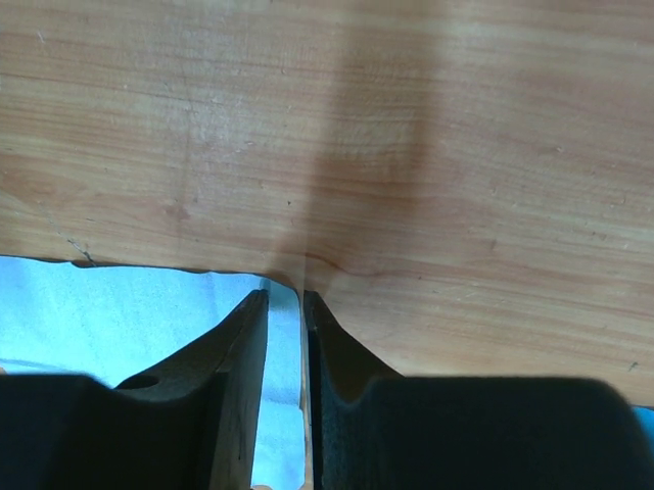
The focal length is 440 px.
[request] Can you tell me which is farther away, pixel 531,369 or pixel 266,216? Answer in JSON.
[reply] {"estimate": "pixel 531,369"}
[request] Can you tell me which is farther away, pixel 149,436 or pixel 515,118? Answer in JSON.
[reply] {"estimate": "pixel 515,118"}
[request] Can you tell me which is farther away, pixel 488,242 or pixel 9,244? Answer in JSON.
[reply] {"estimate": "pixel 9,244"}
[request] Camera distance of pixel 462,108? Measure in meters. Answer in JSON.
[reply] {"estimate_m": 0.11}
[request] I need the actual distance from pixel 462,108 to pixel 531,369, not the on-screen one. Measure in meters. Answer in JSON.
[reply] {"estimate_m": 0.10}
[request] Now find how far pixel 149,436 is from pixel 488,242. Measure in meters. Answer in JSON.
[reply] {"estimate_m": 0.11}
